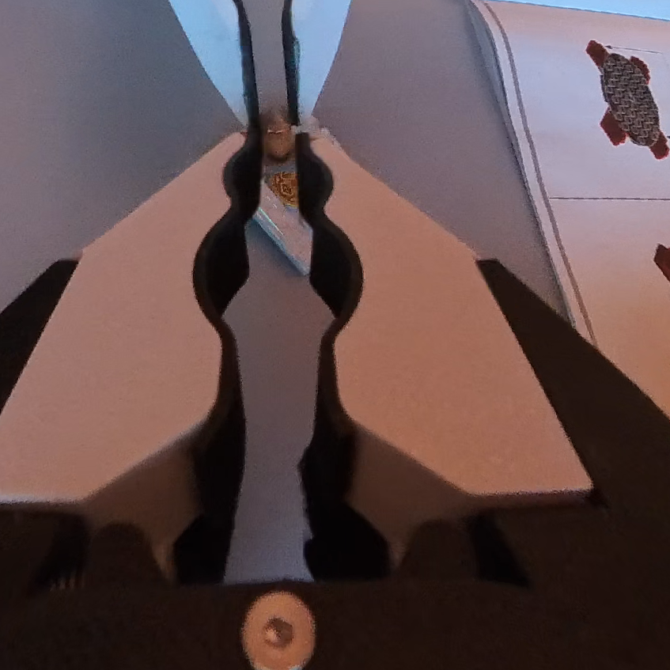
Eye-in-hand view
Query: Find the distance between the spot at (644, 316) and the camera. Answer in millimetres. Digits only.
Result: 245
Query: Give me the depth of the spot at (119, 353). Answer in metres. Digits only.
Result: 0.08
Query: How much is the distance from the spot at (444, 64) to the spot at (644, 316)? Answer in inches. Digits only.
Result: 5
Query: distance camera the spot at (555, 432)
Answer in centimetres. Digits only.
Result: 8
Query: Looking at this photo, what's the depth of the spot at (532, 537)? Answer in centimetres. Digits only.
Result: 7
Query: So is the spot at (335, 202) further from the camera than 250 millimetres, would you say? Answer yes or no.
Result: no
